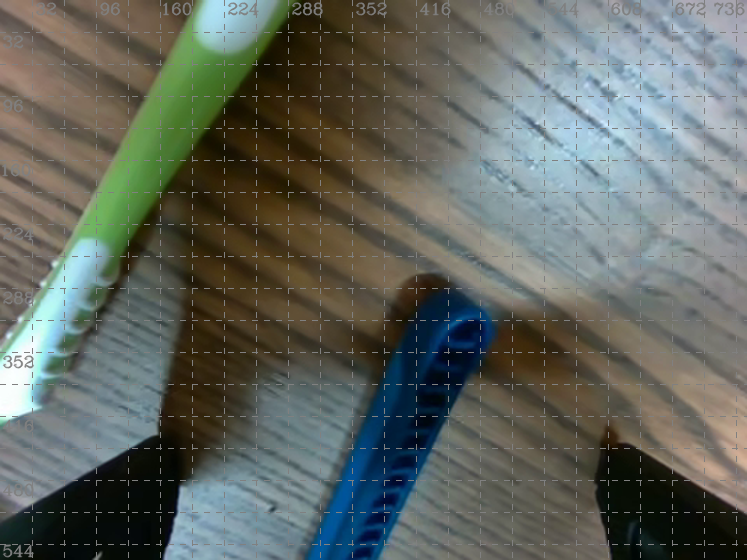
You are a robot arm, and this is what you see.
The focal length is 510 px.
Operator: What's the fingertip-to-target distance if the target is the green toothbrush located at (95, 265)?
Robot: roughly 6.0 centimetres
